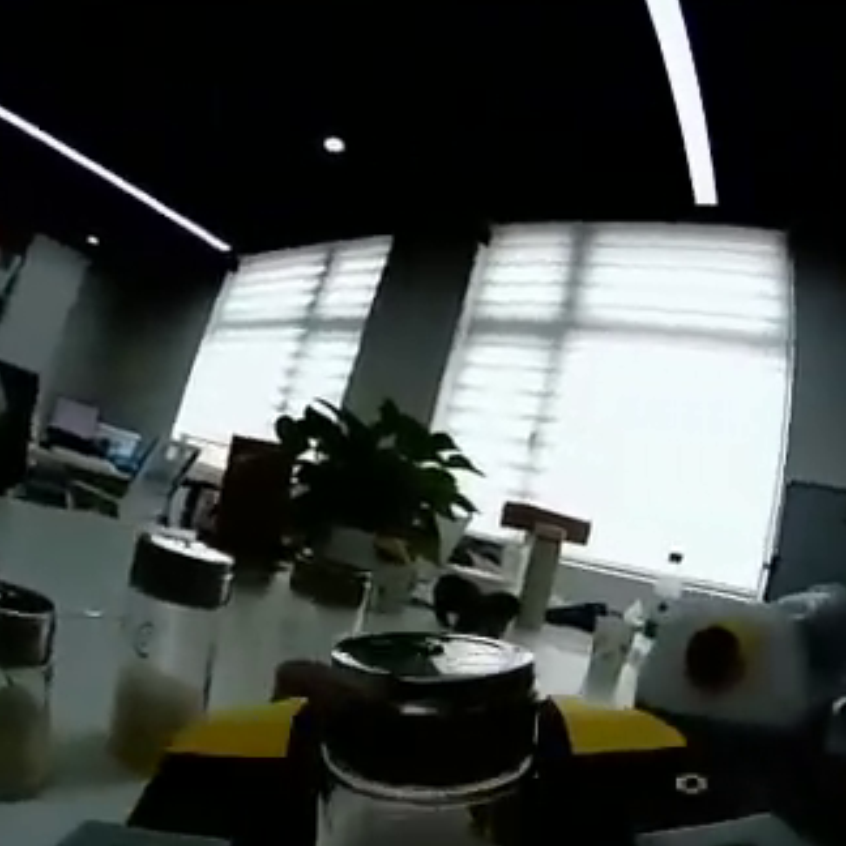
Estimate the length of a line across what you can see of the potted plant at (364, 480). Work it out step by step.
Physical size ≈ 39.3 cm
Opposite edges: (291, 417), (445, 550)
Size in the image = sqrt((445 - 291)^2 + (550 - 417)^2) = 203 px
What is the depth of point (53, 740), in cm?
21.2
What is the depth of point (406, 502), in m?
0.968
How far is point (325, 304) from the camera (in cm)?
358.1
